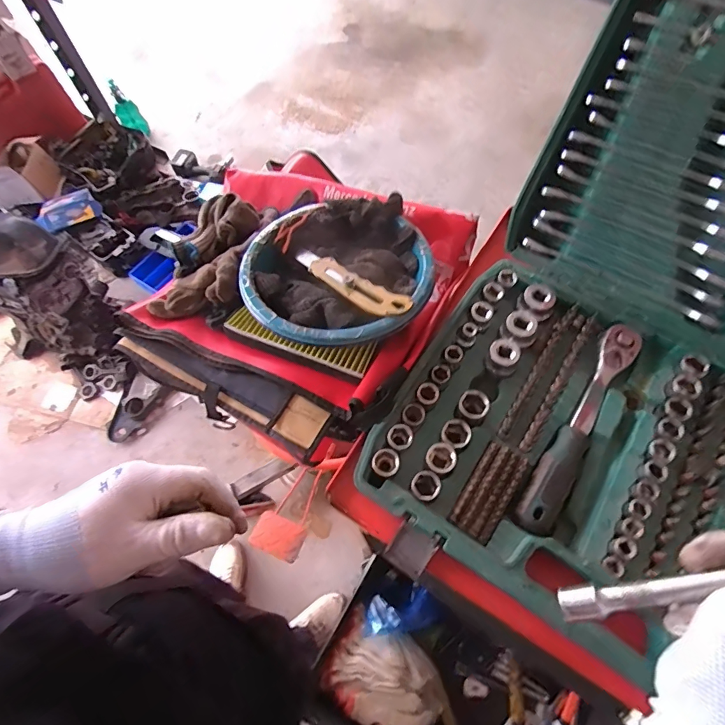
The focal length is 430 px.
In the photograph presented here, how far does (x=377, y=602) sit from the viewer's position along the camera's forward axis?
3.243ft

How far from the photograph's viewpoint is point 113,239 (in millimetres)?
1804

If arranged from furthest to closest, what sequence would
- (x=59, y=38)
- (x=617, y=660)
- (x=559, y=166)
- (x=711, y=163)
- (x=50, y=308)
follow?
(x=59, y=38) > (x=50, y=308) > (x=559, y=166) > (x=711, y=163) > (x=617, y=660)

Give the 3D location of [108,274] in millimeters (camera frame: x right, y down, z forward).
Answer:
(-1074, -371, 1823)

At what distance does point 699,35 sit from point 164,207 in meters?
1.94

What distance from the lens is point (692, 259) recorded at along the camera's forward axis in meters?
0.45

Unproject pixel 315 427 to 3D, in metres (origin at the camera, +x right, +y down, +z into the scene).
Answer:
(-0.051, 0.069, 0.461)

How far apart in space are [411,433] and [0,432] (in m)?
1.79

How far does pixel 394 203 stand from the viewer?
507 mm

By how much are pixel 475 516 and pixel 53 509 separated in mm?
325

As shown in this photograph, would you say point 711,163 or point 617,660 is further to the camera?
point 711,163

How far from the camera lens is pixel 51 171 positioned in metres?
1.85

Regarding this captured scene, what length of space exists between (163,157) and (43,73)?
21.10 inches

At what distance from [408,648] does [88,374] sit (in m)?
1.45

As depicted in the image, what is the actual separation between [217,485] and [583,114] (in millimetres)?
491

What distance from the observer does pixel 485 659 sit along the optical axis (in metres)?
1.02

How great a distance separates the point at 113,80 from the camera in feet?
6.76

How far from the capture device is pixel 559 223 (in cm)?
50.1

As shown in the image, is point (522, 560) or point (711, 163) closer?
point (522, 560)

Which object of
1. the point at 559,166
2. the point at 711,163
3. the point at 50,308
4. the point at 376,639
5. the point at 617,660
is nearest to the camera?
the point at 617,660

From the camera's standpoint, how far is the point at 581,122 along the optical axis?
442 mm

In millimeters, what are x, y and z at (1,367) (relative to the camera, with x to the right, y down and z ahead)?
(-1380, 21, 1648)
